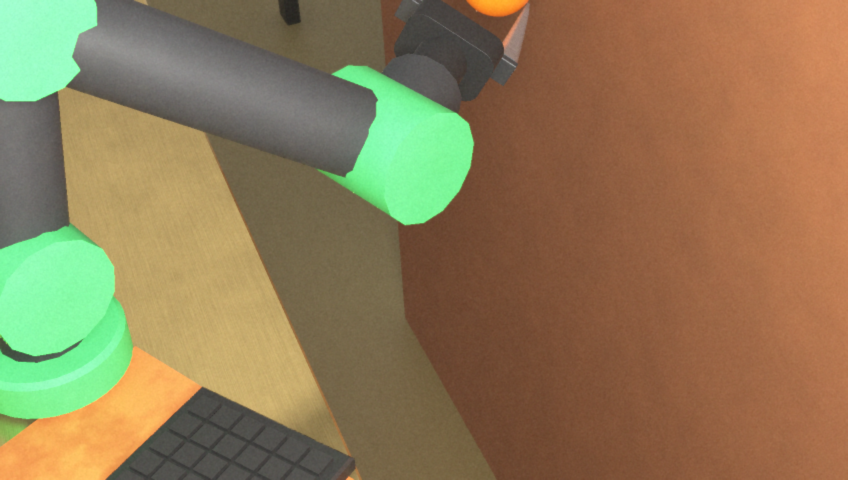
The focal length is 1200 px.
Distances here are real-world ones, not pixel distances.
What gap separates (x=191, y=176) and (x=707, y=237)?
44.5 cm

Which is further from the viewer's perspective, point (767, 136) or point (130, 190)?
point (130, 190)

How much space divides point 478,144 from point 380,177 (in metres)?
0.65

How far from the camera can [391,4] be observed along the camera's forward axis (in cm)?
164.3

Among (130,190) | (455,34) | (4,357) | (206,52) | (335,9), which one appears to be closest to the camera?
(206,52)

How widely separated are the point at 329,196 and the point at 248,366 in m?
1.49

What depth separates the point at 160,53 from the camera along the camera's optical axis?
0.74 m

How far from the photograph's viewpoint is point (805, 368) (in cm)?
88.4

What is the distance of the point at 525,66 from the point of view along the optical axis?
1.24 m

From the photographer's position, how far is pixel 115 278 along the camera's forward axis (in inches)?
37.57

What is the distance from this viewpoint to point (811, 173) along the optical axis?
810 mm

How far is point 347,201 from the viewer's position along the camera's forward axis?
2334mm

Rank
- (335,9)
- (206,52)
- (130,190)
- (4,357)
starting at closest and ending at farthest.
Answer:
(206,52)
(4,357)
(130,190)
(335,9)

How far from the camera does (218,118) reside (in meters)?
0.78

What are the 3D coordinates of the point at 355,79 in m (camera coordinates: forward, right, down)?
(0.860, -0.049, -0.115)

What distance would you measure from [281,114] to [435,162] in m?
0.12

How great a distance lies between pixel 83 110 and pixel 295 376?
0.43m

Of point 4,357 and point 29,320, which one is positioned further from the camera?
point 4,357

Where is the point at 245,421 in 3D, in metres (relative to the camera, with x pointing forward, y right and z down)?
(0.805, -0.119, 0.122)

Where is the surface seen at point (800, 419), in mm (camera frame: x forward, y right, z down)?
(910, 285, 136)

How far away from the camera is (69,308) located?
2.640 ft

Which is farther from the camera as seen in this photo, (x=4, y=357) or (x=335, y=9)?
(x=335, y=9)

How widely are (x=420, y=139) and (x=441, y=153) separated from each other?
0.03 metres
